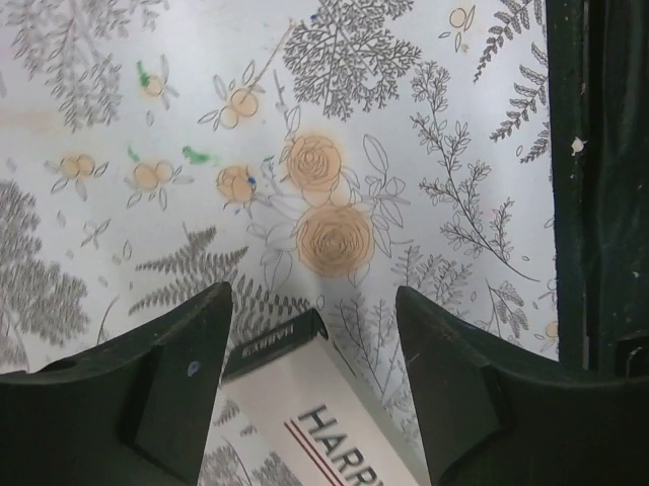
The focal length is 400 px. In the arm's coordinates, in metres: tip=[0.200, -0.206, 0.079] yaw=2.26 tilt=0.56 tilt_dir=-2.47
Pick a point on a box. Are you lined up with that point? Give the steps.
Box: pixel (307, 399)
Going straight down, the gripper lands at: (313, 244)
Gap right in the image ≈ -0.003 m
Gap up in the image ≈ -0.071 m
Image right, in the arm's axes = (cos(yaw), sin(yaw)) = (cos(2.26), sin(2.26)) = (-0.636, 0.772)
Image up, in the arm's axes = (-sin(yaw), cos(yaw)) = (-0.772, -0.636)
Move = gap right × image right + gap up × image up = -0.003 × (-0.636, 0.772) + (-0.071) × (-0.772, -0.636) = (0.057, 0.043) m
New position = tip + move = (0.200, -0.206) + (0.057, 0.043) = (0.257, -0.163) m
Distance to move = √(0.057² + 0.043²) = 0.071 m
Lined up (within 0.02 m)? 0.071 ≥ 0.02, so no
